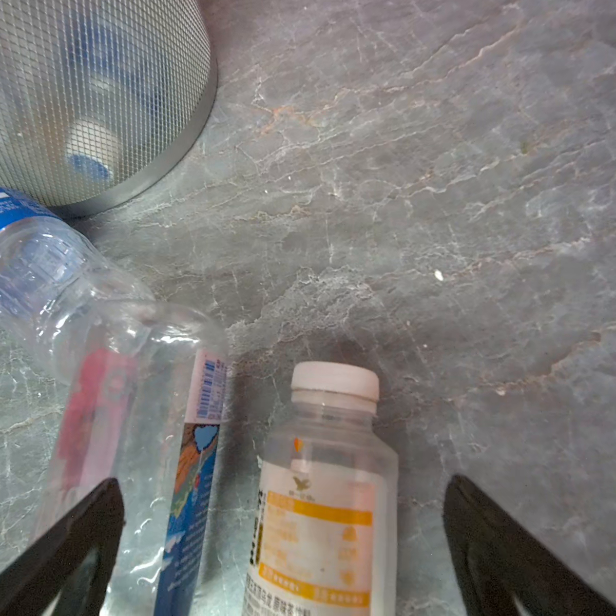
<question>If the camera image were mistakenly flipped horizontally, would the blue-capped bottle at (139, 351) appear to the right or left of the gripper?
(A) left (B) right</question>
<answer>B</answer>
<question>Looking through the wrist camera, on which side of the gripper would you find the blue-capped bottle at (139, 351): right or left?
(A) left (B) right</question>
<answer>A</answer>
